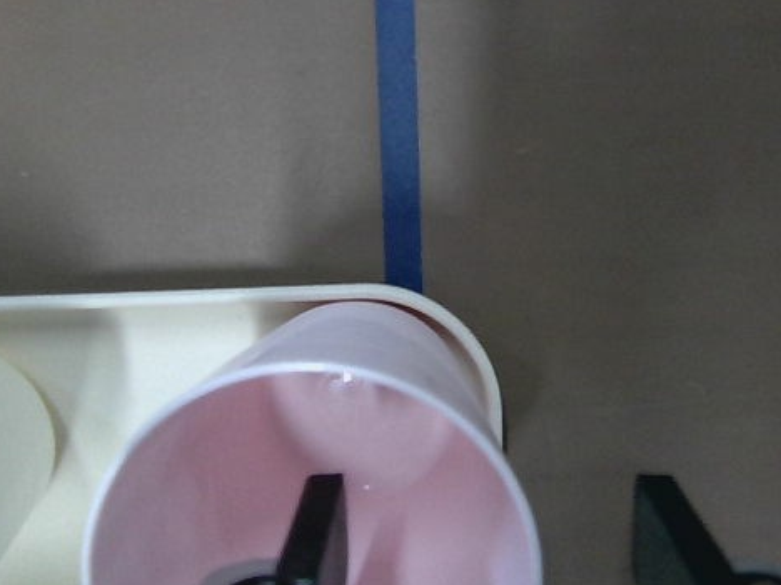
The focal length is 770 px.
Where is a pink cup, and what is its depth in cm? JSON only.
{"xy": [352, 390], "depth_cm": 21.1}
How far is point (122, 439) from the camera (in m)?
0.21
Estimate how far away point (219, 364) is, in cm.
20.9
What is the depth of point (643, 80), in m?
0.20
